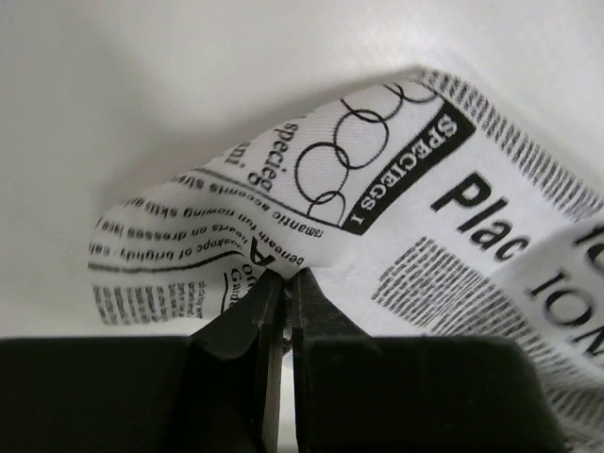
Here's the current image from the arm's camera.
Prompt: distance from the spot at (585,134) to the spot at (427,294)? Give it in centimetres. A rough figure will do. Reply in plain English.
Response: A straight line from the spot at (585,134) to the spot at (427,294) would be 9 centimeters long.

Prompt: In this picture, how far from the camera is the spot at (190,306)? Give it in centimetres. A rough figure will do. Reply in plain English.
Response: The distance between the lens and the spot at (190,306) is 15 centimeters.

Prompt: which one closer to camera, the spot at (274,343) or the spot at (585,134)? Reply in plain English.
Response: Between the spot at (585,134) and the spot at (274,343), the nearer to the camera turns out to be the spot at (274,343).

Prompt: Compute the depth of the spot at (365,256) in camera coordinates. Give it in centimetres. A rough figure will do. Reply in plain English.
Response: Seen from the camera, the spot at (365,256) lies at a depth of 14 centimeters.

